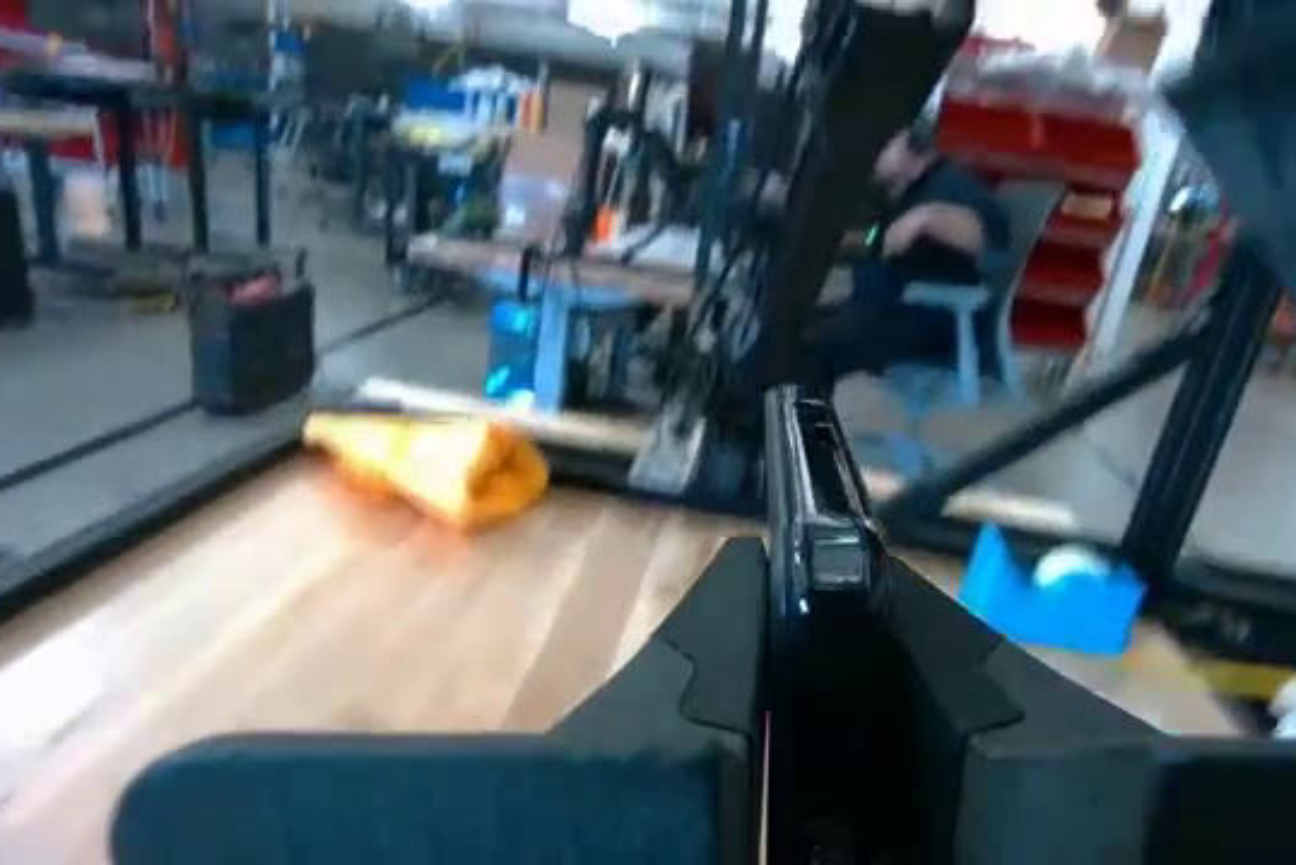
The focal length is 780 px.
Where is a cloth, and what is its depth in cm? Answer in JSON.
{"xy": [463, 466], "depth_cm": 60.0}
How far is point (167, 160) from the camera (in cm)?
412.9
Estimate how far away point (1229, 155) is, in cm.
18.5
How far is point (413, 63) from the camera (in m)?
4.47
